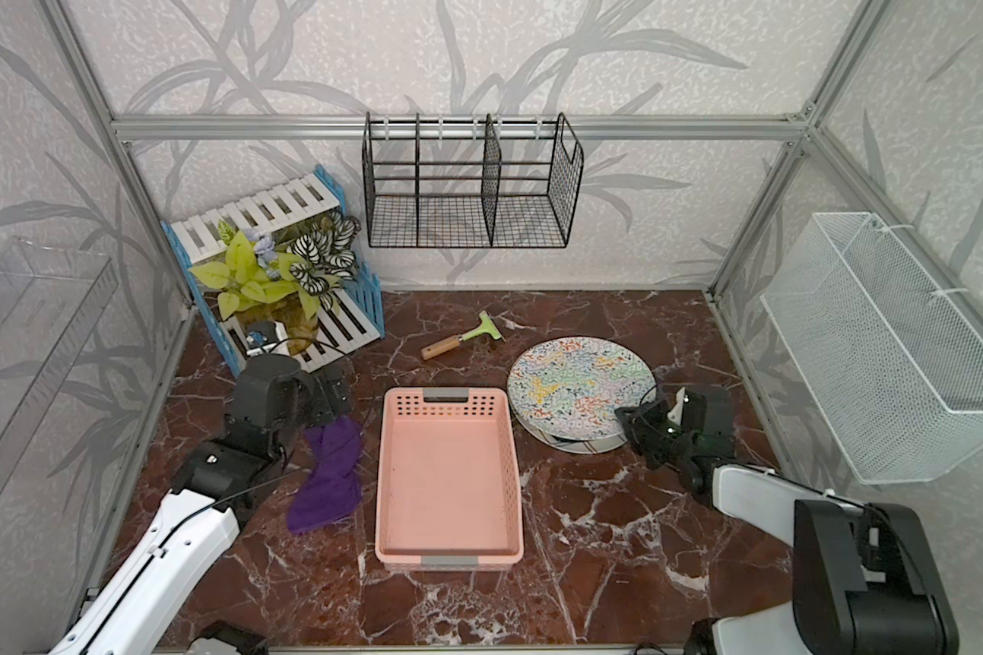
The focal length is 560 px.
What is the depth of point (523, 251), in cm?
121.2
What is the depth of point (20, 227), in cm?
78.2
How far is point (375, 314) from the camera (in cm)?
113.4
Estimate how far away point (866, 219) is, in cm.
81.3
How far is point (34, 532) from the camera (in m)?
0.810
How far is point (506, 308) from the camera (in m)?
1.205
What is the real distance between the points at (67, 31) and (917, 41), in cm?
121.0
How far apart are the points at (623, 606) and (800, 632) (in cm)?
36.9
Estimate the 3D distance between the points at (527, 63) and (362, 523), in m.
0.788
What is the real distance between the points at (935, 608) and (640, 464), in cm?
53.2
